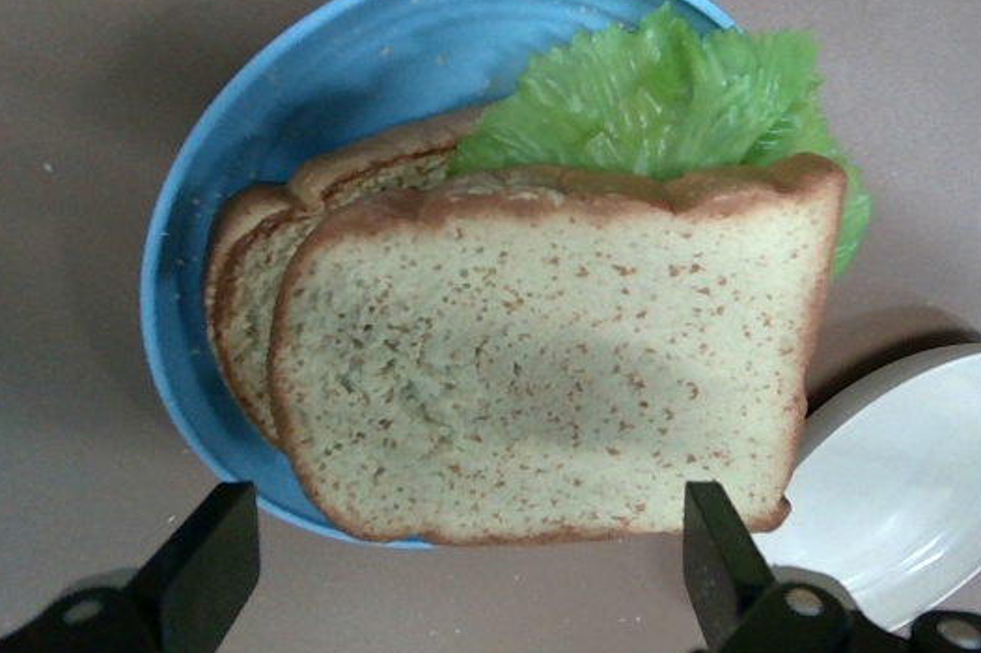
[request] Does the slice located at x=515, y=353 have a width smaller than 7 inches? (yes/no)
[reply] yes
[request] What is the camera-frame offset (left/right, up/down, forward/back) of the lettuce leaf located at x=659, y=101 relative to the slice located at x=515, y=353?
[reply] right by 1.3 inches, up by 2.2 inches, forward by 0.1 inches
